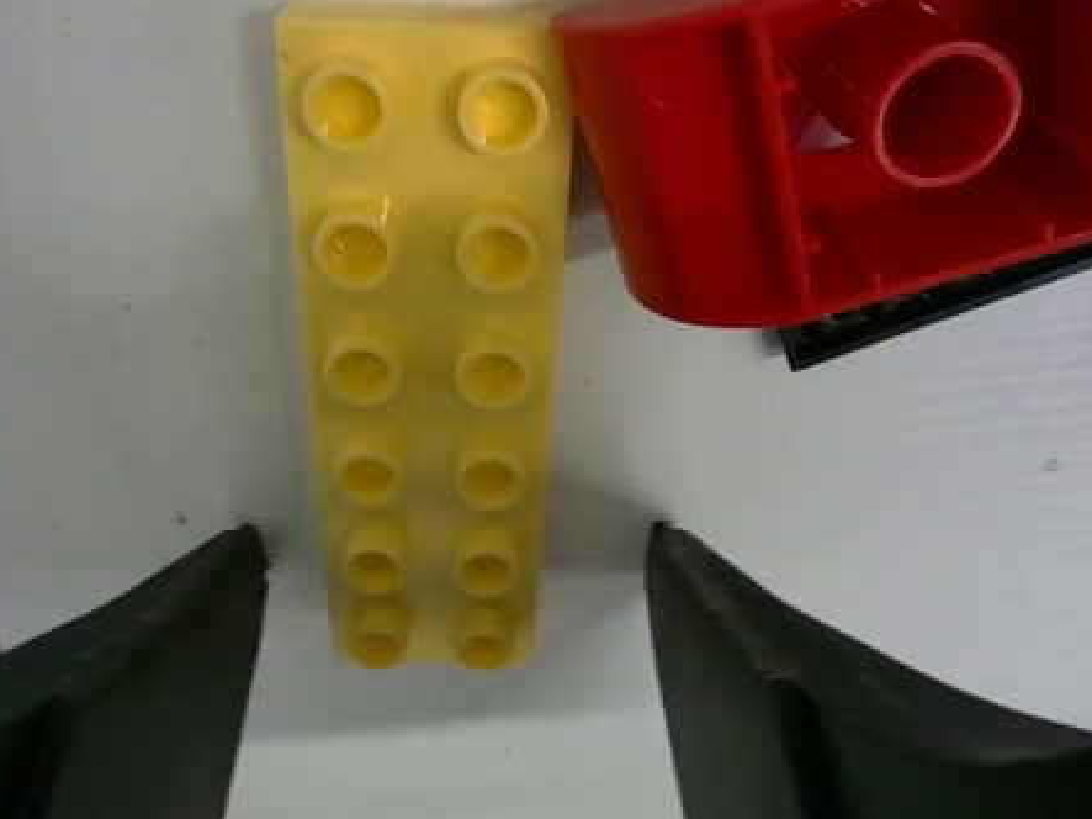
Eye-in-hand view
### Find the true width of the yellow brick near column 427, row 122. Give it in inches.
About 1.2 inches, judging by the image.

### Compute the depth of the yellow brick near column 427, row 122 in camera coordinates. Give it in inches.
It's about 4.1 inches away.

